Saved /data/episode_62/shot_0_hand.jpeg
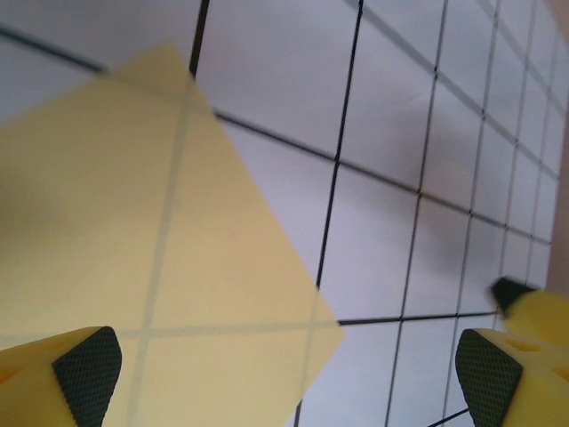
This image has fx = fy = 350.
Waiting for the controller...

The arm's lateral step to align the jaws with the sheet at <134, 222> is 0.062 m left.
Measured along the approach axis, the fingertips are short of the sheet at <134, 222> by 0.057 m.
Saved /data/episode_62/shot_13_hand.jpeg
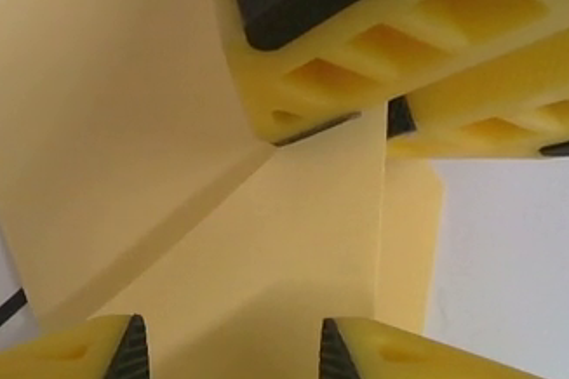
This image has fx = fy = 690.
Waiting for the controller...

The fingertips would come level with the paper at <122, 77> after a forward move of 0.101 m.
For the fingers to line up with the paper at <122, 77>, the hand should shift 0.029 m left.
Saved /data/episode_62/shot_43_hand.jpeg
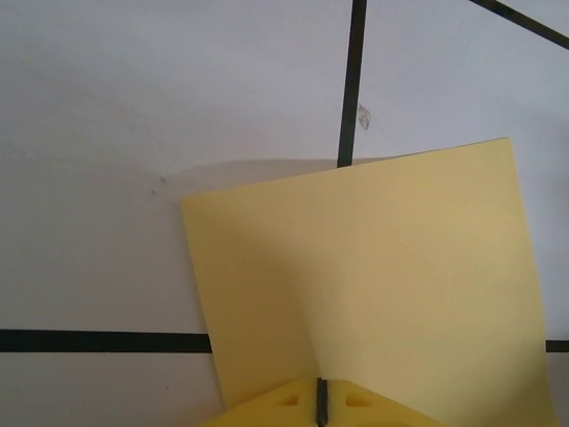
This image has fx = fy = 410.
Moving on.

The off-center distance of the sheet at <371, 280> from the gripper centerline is 0.012 m right.
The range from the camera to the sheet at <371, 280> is 0.102 m.
